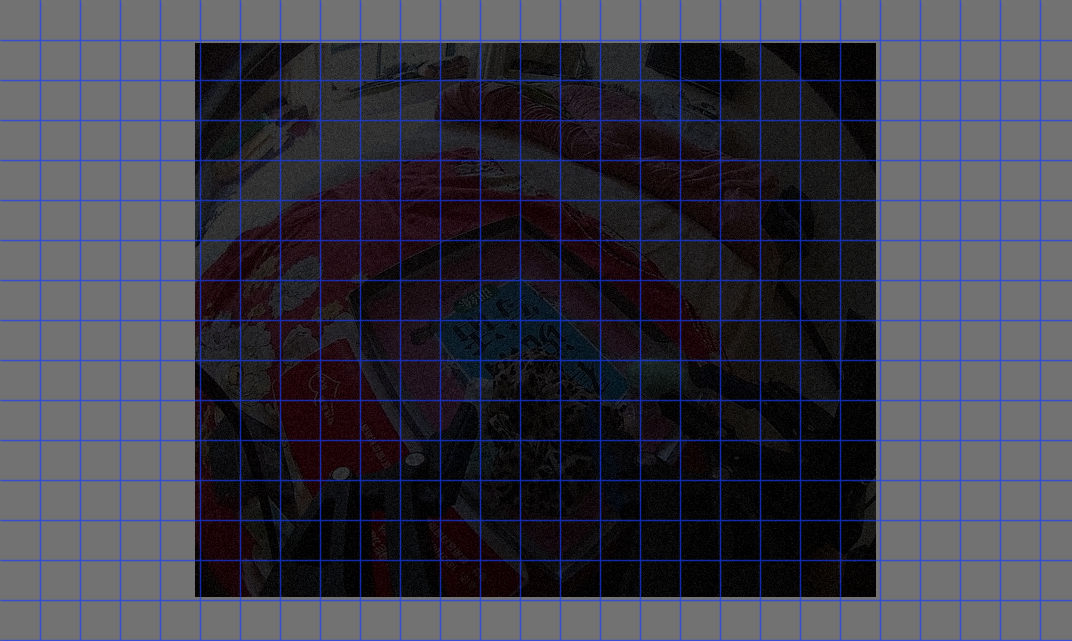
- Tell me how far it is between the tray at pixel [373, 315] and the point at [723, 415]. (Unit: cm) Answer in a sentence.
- The real-world distance between the tray at pixel [373, 315] and the point at [723, 415] is approximately 43.5 centimetres.
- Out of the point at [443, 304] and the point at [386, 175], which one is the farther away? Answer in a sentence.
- Of the pair the point at [443, 304] and the point at [386, 175], the one farther out is the point at [386, 175].
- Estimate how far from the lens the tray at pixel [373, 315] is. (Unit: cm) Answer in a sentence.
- The depth at the tray at pixel [373, 315] is 22.3 centimetres.
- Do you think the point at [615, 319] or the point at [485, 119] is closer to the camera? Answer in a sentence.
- When the point at [615, 319] and the point at [485, 119] are compared by distance to the camera, the closer is the point at [615, 319].
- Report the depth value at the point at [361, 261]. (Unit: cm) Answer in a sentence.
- The distance between the lens and the point at [361, 261] is 27.1 centimetres.
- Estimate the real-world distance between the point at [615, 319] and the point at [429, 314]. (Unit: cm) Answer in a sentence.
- The straight-line distance between the point at [615, 319] and the point at [429, 314] is 19.3 centimetres.
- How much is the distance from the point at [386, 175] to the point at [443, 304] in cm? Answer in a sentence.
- The point at [386, 175] and the point at [443, 304] sit about 38.1 centimetres from each other.
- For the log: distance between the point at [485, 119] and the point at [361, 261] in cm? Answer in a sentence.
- The straight-line distance between the point at [485, 119] and the point at [361, 261] is 75.4 centimetres.
